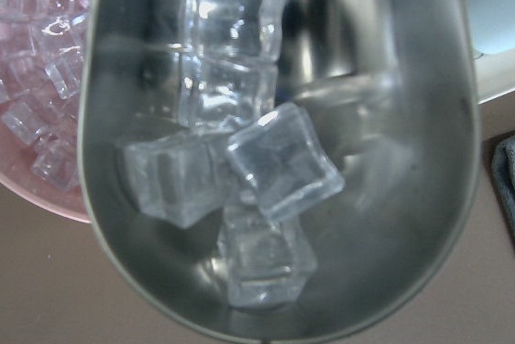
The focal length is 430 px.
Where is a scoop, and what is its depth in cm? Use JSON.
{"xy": [375, 60], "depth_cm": 18.4}
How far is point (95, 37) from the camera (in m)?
0.155
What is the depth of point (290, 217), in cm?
15.4
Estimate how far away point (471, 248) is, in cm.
35.7
